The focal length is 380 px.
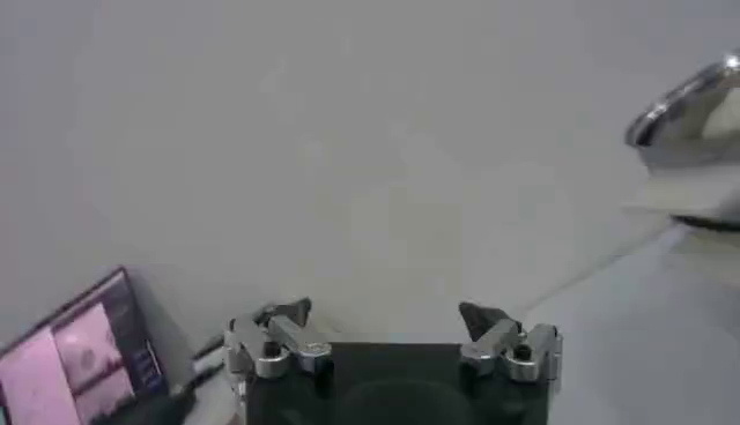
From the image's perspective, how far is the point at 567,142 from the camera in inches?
23.02

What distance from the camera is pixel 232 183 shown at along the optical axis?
2.219 feet

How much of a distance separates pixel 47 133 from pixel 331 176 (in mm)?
547

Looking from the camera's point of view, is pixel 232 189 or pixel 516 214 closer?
pixel 516 214

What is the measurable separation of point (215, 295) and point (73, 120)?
415 mm

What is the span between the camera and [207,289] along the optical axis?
72.0 centimetres

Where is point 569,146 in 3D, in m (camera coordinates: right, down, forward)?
(0.312, -0.103, 0.585)

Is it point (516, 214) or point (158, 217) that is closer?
point (516, 214)

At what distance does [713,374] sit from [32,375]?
1076 mm

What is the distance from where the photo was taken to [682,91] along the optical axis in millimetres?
388

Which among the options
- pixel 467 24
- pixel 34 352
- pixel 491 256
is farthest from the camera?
pixel 34 352

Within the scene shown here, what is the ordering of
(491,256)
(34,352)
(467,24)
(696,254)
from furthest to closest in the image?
1. (34,352)
2. (491,256)
3. (467,24)
4. (696,254)

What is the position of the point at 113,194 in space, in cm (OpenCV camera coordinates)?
(-47.7, -3.5, 71.3)

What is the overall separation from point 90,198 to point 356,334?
56.6cm

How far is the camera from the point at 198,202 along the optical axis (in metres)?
0.693

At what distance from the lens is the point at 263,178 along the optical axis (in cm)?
66.7

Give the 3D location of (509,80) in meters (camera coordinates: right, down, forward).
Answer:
(0.217, -0.203, 0.580)

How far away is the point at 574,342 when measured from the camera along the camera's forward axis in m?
0.502

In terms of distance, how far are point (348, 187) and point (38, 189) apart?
2.000 ft

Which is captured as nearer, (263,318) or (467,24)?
(467,24)

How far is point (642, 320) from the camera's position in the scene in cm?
46.1

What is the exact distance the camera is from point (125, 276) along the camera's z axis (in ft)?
2.358

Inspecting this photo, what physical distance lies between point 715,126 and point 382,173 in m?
0.412
